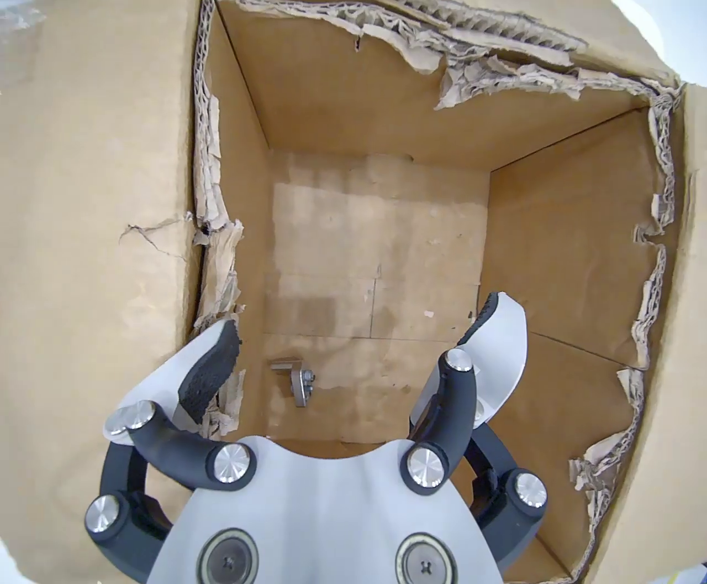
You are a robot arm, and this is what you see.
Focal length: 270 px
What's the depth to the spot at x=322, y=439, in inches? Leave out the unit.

11.5

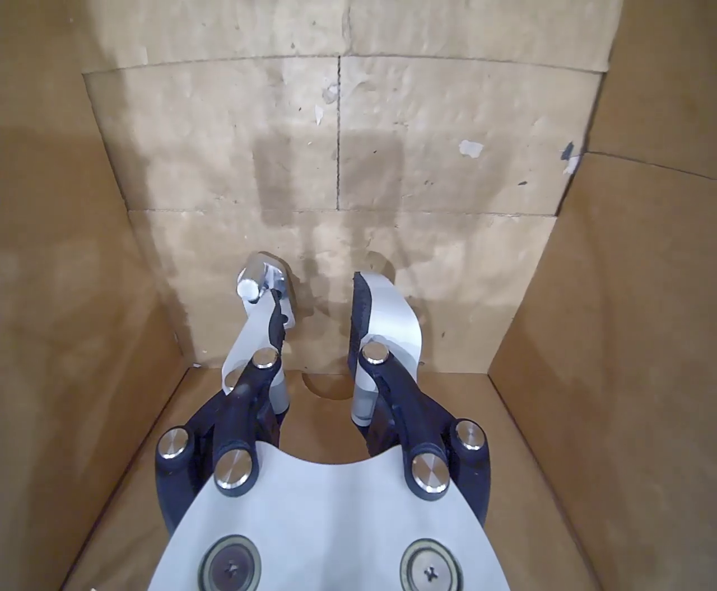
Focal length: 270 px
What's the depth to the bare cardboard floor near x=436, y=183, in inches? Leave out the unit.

5.0

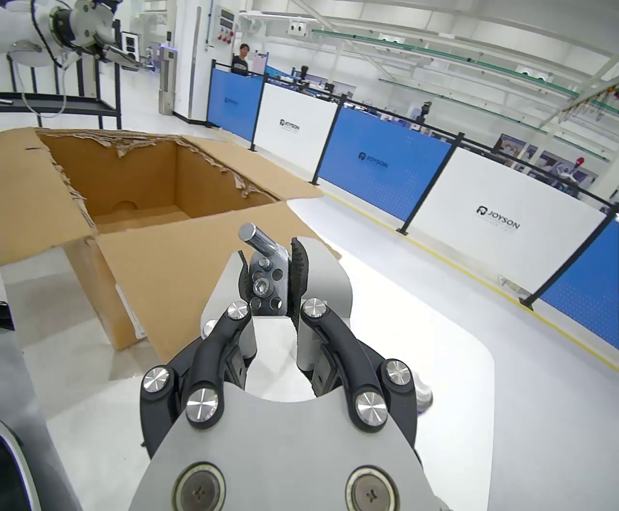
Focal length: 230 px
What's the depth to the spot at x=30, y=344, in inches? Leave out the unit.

10.0

